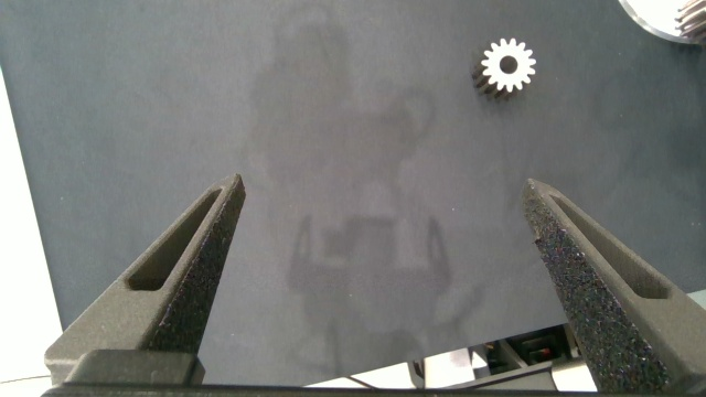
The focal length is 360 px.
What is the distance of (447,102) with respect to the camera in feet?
1.005

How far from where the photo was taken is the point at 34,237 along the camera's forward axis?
0.993 feet

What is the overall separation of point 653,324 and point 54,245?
0.390m

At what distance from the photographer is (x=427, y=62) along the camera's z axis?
1.009 feet

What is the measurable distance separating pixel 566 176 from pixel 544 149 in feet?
0.099

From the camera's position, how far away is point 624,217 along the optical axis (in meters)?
0.303

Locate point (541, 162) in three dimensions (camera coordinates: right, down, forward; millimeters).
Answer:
(161, -30, 304)

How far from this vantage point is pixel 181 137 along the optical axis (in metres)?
0.305

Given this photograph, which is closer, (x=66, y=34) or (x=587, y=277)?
(x=587, y=277)

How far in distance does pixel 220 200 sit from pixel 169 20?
0.927 feet

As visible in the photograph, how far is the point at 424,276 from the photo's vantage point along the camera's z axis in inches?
11.88

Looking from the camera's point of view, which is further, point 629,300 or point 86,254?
point 86,254

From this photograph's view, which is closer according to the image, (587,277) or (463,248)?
(587,277)

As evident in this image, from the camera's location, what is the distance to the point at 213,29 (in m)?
0.309

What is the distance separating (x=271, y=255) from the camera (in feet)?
0.994

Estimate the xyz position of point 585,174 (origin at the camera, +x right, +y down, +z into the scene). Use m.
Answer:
(0.199, -0.020, 0.304)

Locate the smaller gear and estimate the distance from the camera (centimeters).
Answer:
(507, 66), 29.2 centimeters
